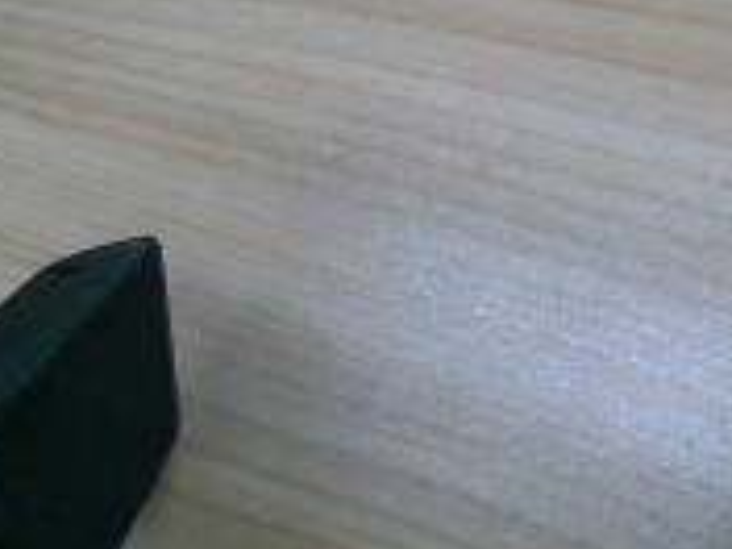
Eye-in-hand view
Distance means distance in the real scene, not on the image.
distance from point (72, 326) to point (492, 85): 72 mm
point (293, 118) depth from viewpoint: 122 mm
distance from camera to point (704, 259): 110 mm
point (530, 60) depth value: 125 mm
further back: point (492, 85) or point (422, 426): Point (492, 85)
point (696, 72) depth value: 122 mm
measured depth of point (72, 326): 72 mm
